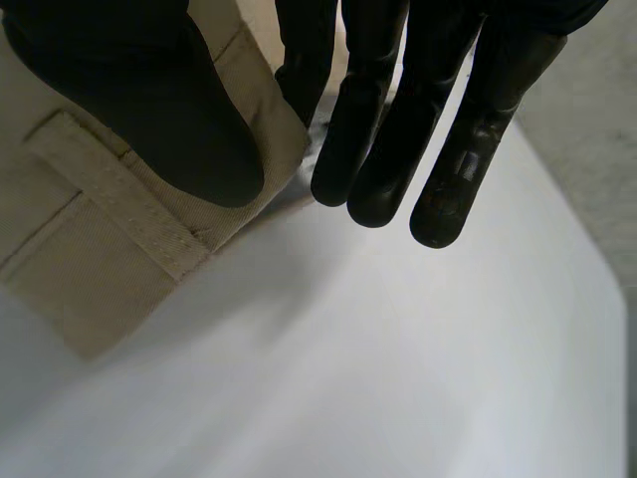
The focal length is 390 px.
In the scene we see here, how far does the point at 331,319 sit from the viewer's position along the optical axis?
202mm

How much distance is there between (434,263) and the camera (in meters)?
0.270

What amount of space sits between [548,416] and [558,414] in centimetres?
1.9

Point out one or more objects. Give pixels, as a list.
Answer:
- shorts (91,260)

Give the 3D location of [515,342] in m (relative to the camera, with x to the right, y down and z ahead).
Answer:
(0.156, 0.083, 0.304)

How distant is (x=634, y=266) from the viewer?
511mm

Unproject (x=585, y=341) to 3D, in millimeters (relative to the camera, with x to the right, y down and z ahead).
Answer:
(272, 106, 390)

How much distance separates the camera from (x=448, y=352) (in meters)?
0.250

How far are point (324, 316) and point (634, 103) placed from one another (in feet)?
1.585

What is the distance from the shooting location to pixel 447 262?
28.0 cm

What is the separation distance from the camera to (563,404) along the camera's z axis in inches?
12.68

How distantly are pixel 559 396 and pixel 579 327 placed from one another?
102 mm

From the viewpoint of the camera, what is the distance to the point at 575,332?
381 mm

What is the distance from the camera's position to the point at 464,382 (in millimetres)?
251

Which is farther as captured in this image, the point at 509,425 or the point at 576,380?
the point at 576,380

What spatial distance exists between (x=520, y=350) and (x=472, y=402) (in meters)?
0.083
